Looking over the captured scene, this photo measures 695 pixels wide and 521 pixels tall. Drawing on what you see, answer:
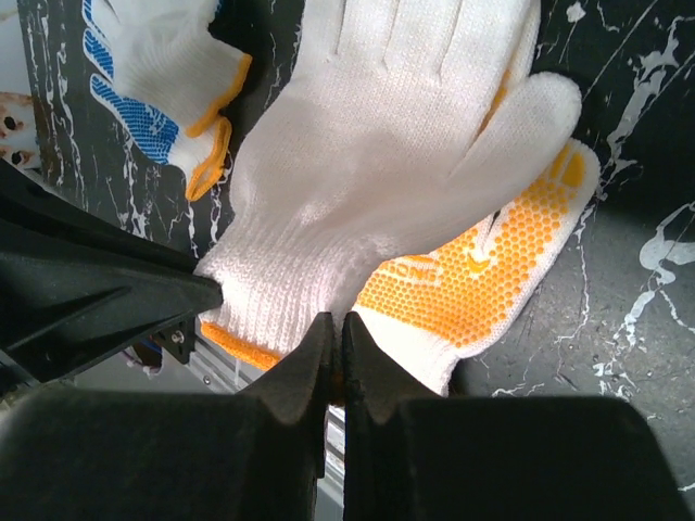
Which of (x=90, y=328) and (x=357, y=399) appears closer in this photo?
(x=357, y=399)

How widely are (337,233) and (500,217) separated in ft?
0.271

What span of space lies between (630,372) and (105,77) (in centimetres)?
47.0

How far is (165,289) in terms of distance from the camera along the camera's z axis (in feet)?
0.568

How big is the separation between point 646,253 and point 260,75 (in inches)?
9.46

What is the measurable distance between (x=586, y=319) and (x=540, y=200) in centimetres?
5.9

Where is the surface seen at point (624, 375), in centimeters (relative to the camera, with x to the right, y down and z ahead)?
(12.3, 4.9, 18.8)

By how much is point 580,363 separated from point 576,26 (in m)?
0.145

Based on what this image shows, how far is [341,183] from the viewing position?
0.611ft

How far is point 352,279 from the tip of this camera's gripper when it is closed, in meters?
0.015

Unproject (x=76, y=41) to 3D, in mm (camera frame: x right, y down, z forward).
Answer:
(-271, -223, 419)

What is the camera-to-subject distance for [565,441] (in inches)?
1.21

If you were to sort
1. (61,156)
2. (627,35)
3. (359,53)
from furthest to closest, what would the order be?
(61,156) > (359,53) > (627,35)

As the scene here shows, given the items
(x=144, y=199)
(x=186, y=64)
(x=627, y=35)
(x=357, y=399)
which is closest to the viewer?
(x=357, y=399)

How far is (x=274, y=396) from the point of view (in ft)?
0.246

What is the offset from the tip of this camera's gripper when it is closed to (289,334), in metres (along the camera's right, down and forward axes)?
(-0.019, 0.006, 0.009)

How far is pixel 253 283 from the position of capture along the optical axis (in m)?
0.170

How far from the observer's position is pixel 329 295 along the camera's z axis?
0.150m

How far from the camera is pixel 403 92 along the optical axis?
19.8cm

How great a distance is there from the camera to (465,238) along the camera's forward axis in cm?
21.0

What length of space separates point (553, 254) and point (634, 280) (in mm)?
33

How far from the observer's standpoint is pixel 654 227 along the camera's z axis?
0.167 m

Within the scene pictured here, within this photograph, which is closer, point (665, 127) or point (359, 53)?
point (665, 127)

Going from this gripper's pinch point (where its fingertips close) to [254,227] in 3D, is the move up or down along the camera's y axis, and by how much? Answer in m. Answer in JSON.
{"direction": "up", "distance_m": 0.036}

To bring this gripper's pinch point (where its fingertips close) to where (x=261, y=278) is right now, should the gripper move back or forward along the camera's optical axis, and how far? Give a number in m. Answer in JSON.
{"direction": "forward", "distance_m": 0.020}

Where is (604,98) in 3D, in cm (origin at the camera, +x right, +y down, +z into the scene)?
(10.1, -6.6, 16.7)

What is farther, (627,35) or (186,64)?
(186,64)
